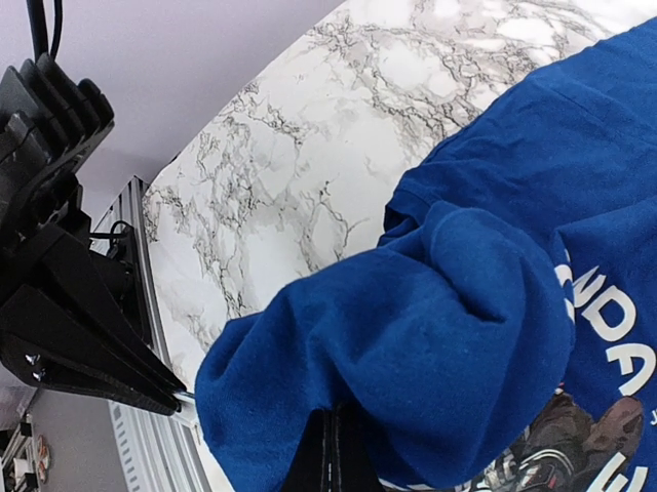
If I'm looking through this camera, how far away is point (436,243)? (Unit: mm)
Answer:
110
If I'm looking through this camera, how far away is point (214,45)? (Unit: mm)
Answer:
446
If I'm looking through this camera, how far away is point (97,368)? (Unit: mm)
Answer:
104
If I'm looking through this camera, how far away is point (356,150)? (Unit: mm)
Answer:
289
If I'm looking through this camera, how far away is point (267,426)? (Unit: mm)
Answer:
99
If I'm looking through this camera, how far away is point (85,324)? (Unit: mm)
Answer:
111
